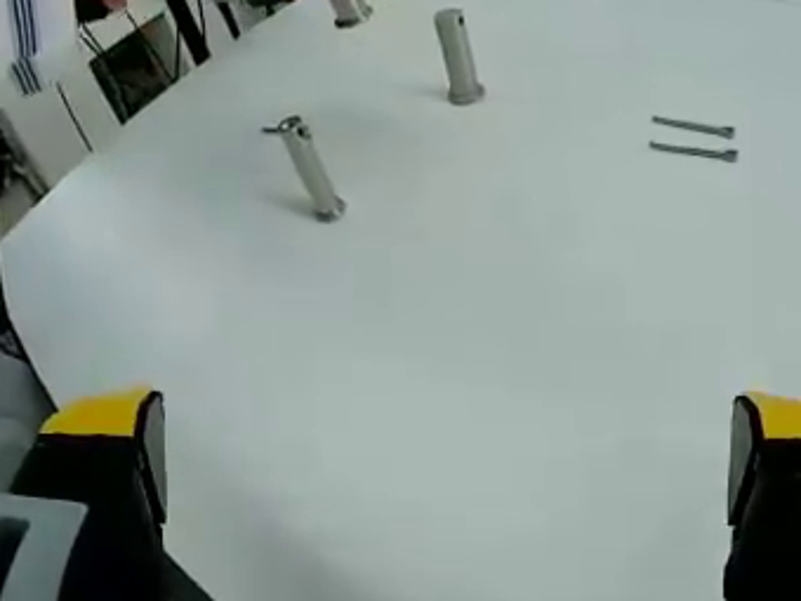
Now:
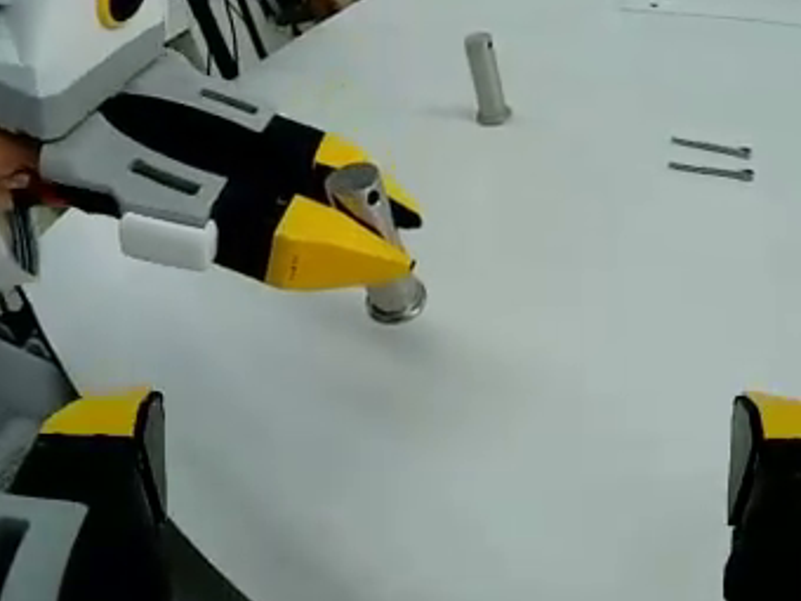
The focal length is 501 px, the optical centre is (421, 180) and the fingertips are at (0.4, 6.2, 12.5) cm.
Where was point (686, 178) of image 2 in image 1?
[667, 158]
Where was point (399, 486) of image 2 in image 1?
[381, 482]
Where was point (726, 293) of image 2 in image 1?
[710, 279]
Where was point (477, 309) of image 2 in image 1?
[453, 297]
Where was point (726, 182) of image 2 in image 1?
[709, 163]
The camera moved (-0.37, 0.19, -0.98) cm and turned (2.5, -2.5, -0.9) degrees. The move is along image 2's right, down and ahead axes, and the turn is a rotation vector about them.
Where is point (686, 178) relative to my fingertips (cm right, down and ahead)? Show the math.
Match in image 1: (667, 158)
Lens distortion: too large to triangulate
Depth by eye ~ 25.7 cm
Right of the camera ~ 15.1 cm
Down from the camera ~ -0.2 cm
From the fingertips = (right, down, depth) - fingertips = (15.1, -0.2, 25.7) - (0.4, 6.2, 12.5) = (14.7, -6.4, 13.2) cm
Would closing now pinch that exact spot? no
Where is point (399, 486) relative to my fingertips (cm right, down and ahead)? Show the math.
Match in image 1: (381, 482)
Lens distortion: significant, but it mostly cancels in the depth
With the camera's turn undone = (381, 482) rotated by (-2.5, 2.5, 0.9) degrees = (397, 511)
Shift in y = 511 - 486 = 25 px
Pixels from centre = 511 - 180 = 331 px
Depth = (focal length * move down - pixels from centre * move ahead) / shift = (501 * 0.19 - 331 * (-0.98)) / 25 = (95.19 - (-324.38)) / 25 = 419.57 / 25 = 16.8 cm
Right of the camera ~ -0.9 cm
Down from the camera ~ 11.9 cm
From the fingertips = (right, down, depth) - fingertips = (-0.9, 11.9, 16.8) - (0.4, 6.2, 12.5) = (-1.3, 5.7, 4.3) cm
Would closing now pinch that exact spot? no
